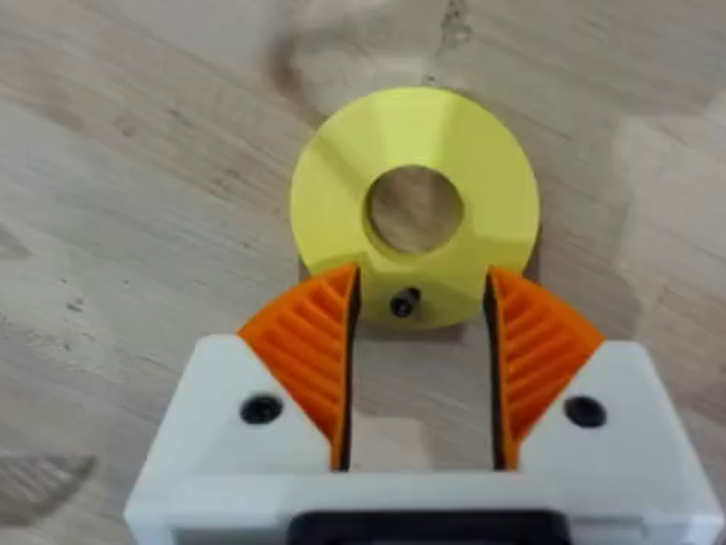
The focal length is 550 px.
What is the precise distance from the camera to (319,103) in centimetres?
20.8

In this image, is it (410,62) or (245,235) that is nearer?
(410,62)

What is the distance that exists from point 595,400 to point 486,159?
91mm

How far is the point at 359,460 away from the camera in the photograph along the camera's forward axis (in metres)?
0.255

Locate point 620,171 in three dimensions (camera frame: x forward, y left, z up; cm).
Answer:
(20.0, -9.7, 3.8)

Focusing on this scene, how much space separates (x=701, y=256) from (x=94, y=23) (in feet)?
0.806

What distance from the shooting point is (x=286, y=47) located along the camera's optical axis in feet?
0.667

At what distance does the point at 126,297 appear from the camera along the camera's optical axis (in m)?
0.244

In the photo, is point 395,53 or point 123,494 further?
point 123,494

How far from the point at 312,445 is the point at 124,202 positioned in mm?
150

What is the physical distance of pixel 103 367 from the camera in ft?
0.843

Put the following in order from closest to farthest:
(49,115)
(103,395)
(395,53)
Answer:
(395,53)
(49,115)
(103,395)

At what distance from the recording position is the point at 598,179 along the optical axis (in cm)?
20.2

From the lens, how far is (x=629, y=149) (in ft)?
0.646

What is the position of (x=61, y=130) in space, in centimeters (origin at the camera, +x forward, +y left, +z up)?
(22.5, 11.7, 5.5)

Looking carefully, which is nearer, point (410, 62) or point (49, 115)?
point (410, 62)

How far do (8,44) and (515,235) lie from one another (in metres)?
0.202

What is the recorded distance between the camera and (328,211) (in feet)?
0.668

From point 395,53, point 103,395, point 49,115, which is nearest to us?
point 395,53

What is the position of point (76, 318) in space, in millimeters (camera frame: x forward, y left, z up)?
(251, 124, -20)

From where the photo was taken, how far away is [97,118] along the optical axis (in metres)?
0.221

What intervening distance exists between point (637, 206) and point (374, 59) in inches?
4.46

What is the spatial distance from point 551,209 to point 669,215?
0.147 feet
